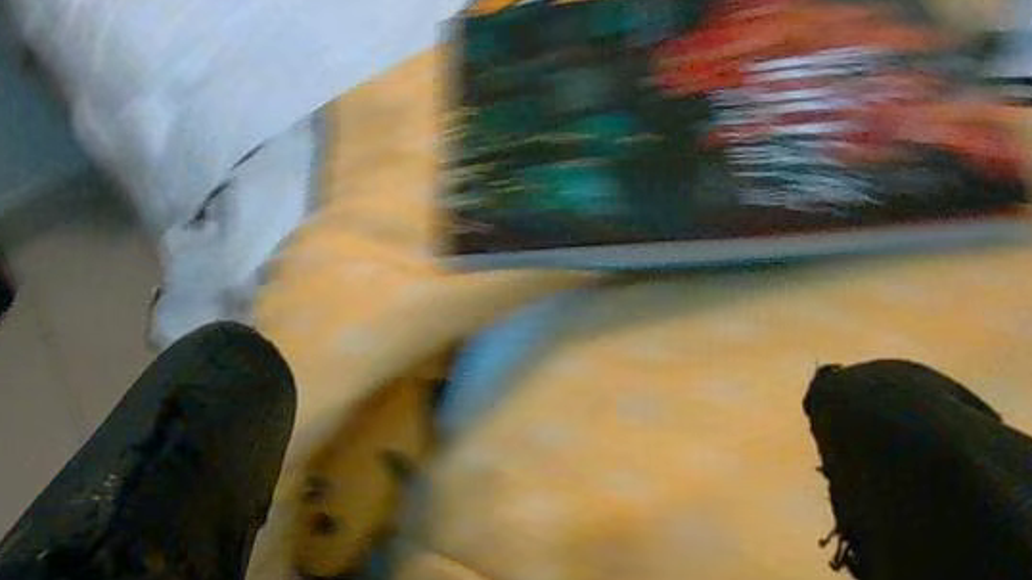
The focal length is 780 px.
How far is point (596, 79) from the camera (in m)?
0.285
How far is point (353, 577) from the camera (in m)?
0.238
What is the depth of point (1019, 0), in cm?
30.0
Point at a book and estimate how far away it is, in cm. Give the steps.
Location: (789, 113)
Edges: (448, 147), (983, 94)
Size in pixels = sqrt((983 - 448)**2 + (147 - 94)**2) = 538 px
Actual size ~ 17.9 cm
Distance from the camera = focal length * actual size / size in pixels = 780 * 17.9 / 538 = 26.0 cm
